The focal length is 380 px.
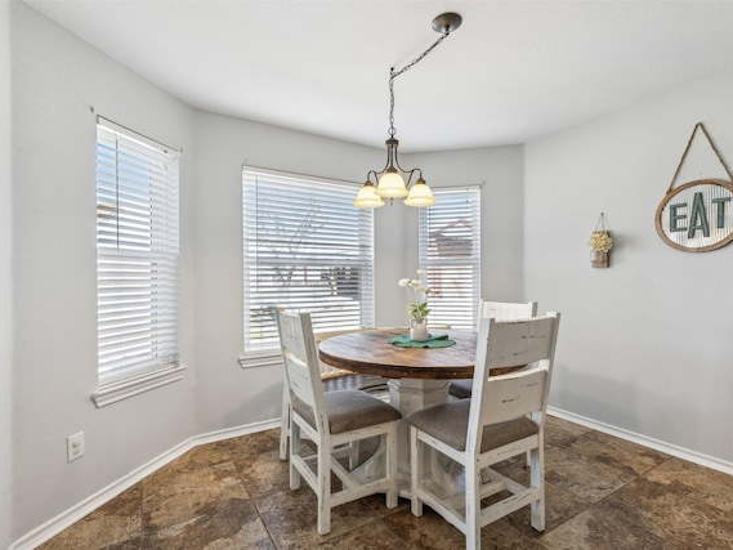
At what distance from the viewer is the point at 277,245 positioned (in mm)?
3079

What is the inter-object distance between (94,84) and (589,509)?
133 inches

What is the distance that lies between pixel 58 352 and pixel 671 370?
141 inches

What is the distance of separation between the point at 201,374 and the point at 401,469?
5.17 ft

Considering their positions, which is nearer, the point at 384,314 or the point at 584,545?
the point at 584,545

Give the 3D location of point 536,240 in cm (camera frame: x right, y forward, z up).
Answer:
(153, 337, 31)

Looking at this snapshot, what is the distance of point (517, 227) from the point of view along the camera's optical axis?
11.4 feet

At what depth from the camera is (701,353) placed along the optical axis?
7.72ft

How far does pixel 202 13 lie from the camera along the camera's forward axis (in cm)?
177

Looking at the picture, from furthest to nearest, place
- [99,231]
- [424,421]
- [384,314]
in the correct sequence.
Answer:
[384,314], [99,231], [424,421]

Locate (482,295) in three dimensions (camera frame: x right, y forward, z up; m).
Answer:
(1.10, 3.56, -0.20)

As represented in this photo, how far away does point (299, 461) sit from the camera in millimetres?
2004

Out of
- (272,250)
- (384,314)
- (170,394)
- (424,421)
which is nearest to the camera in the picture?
(424,421)

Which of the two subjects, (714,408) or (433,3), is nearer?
(433,3)

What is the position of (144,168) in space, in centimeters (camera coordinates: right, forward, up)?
(-137, 238, 66)

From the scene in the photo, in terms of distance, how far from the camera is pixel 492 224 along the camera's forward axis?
11.6 ft

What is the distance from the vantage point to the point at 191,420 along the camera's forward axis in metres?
2.69

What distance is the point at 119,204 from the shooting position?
2.20m

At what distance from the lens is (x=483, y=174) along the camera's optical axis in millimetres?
3553

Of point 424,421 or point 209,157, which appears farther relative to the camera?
point 209,157

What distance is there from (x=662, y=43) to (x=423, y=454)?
98.6 inches

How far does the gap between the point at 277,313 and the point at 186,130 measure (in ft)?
5.37

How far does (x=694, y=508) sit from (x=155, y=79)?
383cm
